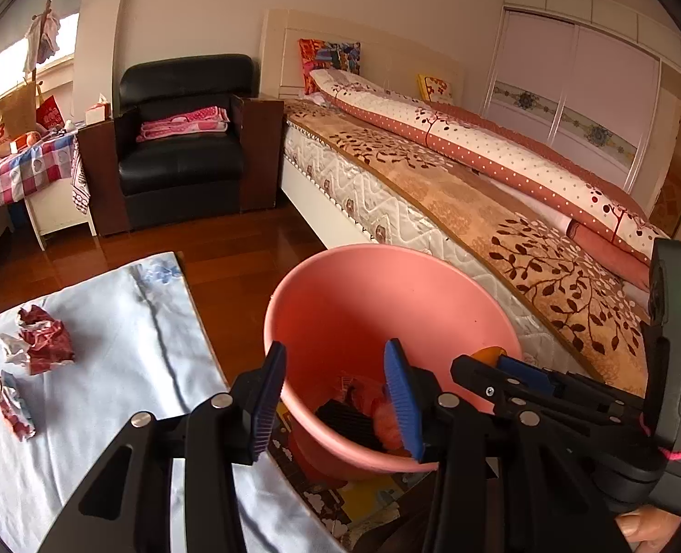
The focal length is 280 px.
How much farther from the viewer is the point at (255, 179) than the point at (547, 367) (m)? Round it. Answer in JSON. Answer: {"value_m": 0.83}
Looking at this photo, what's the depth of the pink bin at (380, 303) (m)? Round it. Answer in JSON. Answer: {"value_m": 0.33}
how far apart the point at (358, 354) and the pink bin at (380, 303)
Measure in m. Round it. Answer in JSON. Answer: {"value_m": 0.09}
